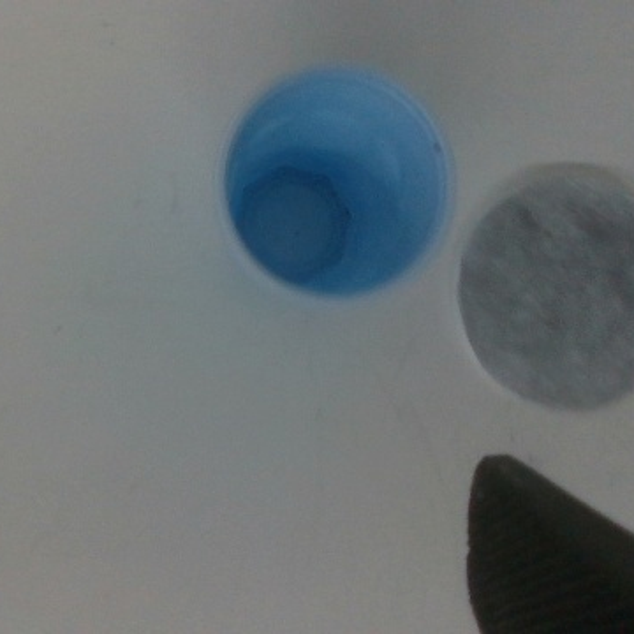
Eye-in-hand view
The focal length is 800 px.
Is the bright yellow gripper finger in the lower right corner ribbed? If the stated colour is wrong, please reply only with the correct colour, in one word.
Black
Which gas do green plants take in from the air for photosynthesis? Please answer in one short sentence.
Green plants take in carbon dioxide for photosynthesis.
How wide does the hand have to open to take the cup near 337,182?
About 70 millimeters, judging by the image.
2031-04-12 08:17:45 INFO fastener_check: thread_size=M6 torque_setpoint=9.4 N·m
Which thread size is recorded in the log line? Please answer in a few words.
The thread size is M6.
Need depth of the item near 571,286 from the camera.
Close to 309 millimeters.
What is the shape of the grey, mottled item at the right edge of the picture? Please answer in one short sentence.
The grey, mottled item is round.
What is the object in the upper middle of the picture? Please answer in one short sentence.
It is a blue cup seen from above.
